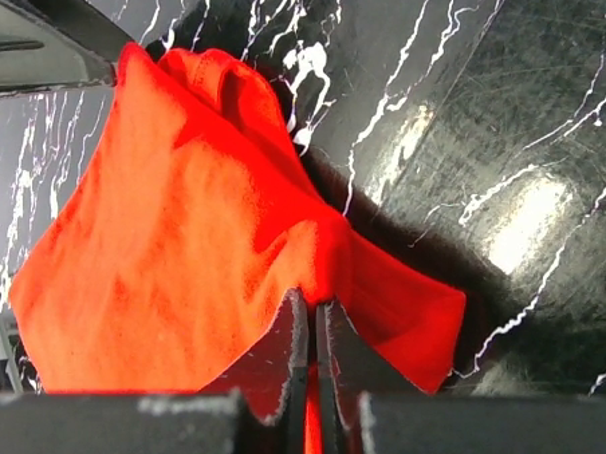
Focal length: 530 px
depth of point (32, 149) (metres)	0.460
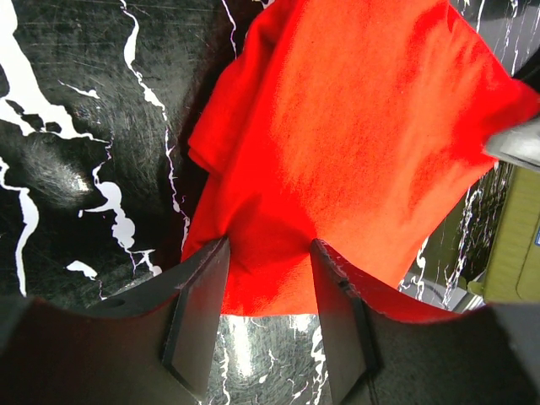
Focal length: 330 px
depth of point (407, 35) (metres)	0.170
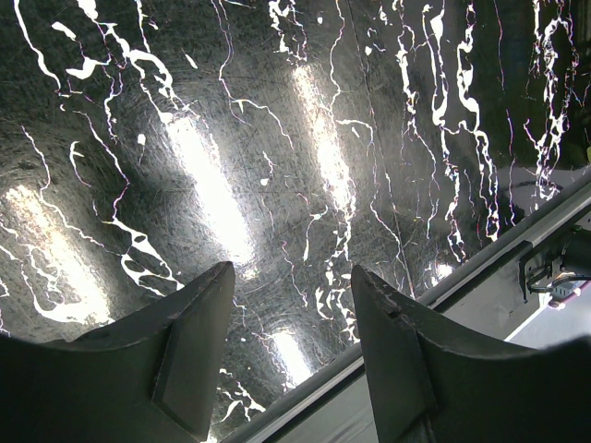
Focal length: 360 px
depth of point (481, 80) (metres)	0.359
